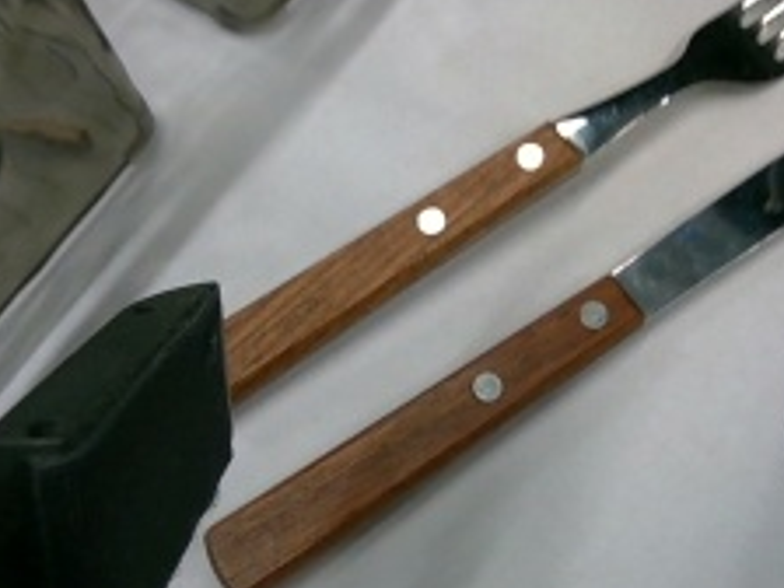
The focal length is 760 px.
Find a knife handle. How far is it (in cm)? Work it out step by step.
Location: (323, 502)
Edges: (219, 573), (620, 291)
Size in pixels = √((620 − 219)² + (573 − 291)²) = 490 px
Real size ≈ 9.6 cm
Distance from the camera = focal length × real size ÷ size in pixels = 760 × 9.6 ÷ 490 = 14.9 cm
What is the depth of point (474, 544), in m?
0.15
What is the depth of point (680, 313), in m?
0.17
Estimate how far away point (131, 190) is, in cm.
18.2
